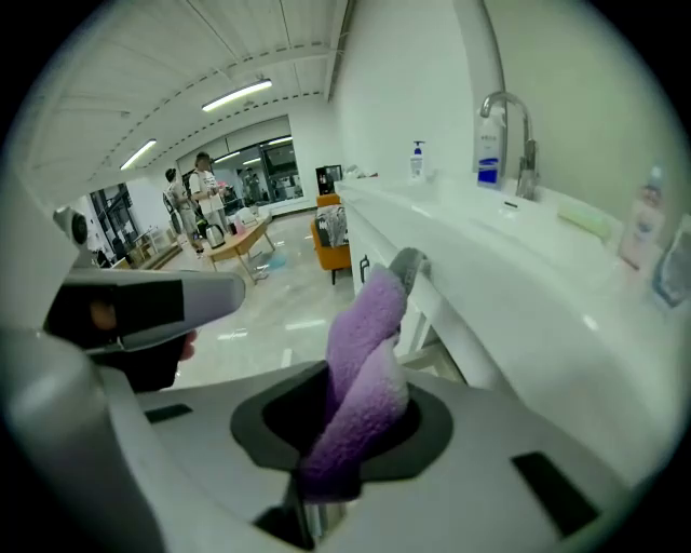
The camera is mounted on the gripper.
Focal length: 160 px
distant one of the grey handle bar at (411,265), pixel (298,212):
Pixel (298,212).
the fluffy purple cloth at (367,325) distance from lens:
0.090 meters.
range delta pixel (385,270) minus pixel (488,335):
0.038 meters.
